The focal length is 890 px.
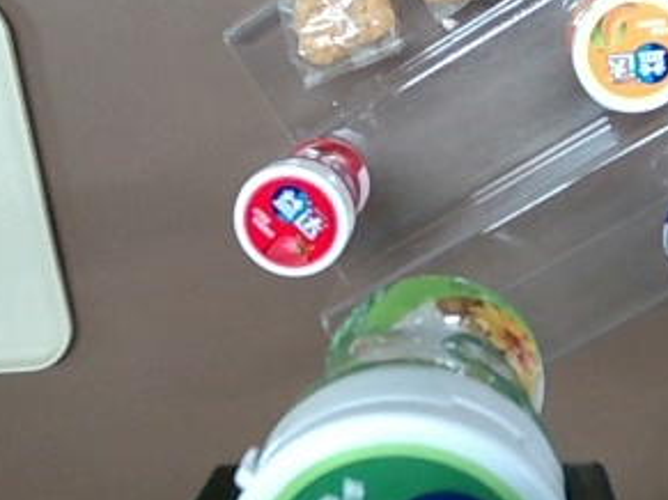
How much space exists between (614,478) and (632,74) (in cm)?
34.4

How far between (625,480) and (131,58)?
44.4 centimetres

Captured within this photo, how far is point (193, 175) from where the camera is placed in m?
0.613

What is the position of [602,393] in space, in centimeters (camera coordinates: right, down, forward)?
(18.5, 9.9, 59.7)

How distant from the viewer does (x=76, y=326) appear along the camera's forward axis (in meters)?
0.664

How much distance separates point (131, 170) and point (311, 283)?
0.142 m

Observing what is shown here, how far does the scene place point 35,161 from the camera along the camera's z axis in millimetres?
631

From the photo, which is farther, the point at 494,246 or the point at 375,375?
the point at 494,246

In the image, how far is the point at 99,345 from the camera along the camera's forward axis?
0.665 metres

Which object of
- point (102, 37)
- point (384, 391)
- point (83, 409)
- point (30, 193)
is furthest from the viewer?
point (83, 409)

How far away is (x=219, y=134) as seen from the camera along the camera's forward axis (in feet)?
1.974

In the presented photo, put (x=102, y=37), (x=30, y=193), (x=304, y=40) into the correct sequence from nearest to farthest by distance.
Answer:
1. (x=304, y=40)
2. (x=102, y=37)
3. (x=30, y=193)

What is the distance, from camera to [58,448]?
0.697m

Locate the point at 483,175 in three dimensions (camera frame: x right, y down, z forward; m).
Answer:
(0.098, -0.049, 0.570)

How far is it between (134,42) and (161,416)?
10.49 inches

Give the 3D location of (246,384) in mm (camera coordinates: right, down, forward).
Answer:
(-59, 94, 651)

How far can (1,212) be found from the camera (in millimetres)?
647

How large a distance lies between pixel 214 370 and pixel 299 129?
0.611 ft

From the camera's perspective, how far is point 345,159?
474 mm

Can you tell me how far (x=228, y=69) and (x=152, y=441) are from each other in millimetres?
279

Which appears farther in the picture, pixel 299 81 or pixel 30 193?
pixel 30 193

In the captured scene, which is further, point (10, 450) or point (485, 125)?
point (10, 450)

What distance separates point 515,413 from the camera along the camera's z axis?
0.464 feet
